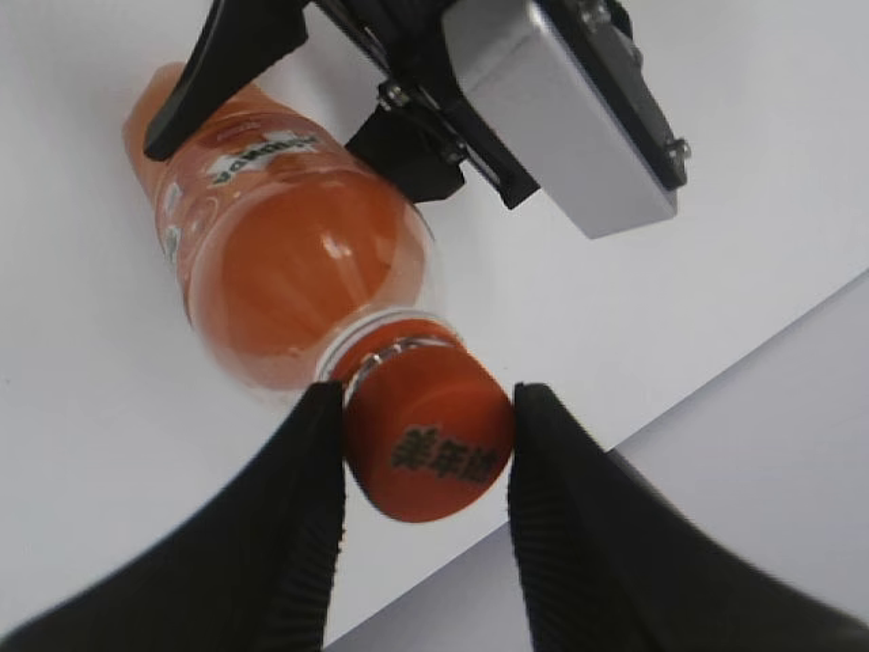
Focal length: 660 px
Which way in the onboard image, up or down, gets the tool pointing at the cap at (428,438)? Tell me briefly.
Up, as the camera sees it.
